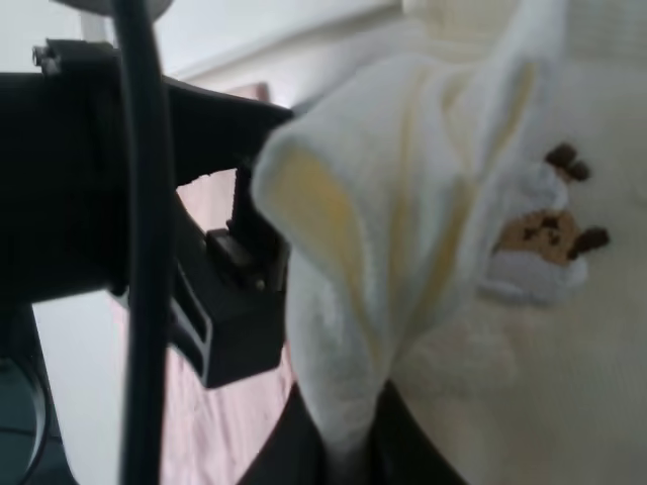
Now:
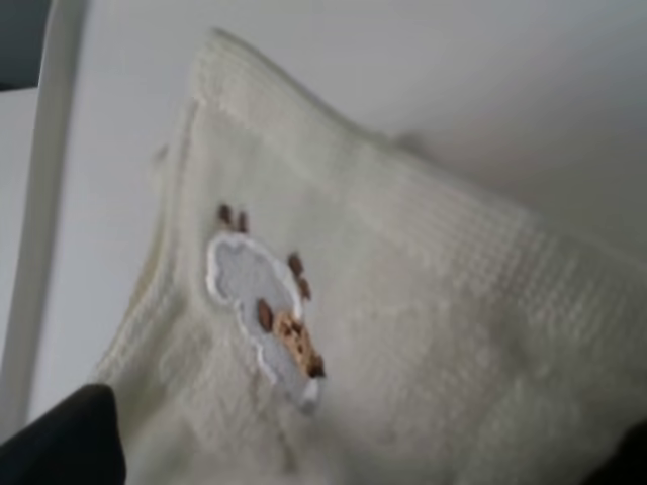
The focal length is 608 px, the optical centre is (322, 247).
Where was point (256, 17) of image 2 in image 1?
out of view
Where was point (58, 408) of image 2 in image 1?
on the gripper
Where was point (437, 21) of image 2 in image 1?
out of view
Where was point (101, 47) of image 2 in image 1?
out of view
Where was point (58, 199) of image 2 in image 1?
out of view
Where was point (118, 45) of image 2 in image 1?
out of view
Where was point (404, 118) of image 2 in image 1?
out of view
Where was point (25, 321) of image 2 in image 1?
out of view
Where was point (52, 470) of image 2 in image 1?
on the gripper
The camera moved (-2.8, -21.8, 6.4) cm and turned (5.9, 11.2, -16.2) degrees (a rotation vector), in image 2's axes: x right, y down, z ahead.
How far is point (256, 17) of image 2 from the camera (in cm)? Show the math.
Same point in image 1: out of view, so can't triangulate
Depth by eye ≈ 22.2 cm
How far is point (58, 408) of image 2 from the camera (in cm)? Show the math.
Same point in image 1: it moves with the camera, so can't triangulate
Depth by eye ≈ 10.2 cm
